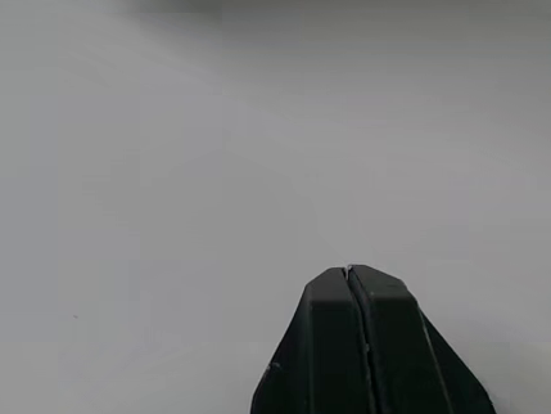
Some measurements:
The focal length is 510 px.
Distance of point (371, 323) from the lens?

about 6.9 centimeters

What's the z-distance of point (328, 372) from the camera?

about 6.2 centimeters

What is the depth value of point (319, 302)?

about 7.3 centimeters

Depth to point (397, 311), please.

about 7.1 centimeters

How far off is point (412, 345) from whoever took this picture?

about 6.6 centimeters

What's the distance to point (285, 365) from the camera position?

about 6.9 centimeters

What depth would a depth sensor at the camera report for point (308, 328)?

about 6.9 centimeters

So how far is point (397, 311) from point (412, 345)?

about 0.6 centimeters

